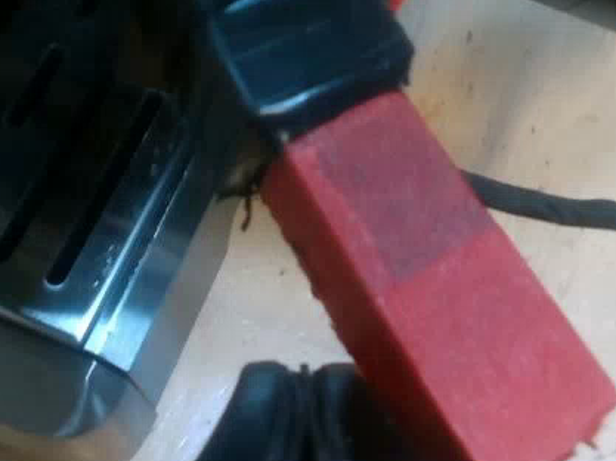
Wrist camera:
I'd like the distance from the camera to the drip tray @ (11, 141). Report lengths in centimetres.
24.1 cm
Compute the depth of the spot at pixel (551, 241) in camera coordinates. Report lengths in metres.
0.337 m
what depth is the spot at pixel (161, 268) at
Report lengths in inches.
9.5 in
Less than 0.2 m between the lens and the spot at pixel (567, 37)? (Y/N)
N
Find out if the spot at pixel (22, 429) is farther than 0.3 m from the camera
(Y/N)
N
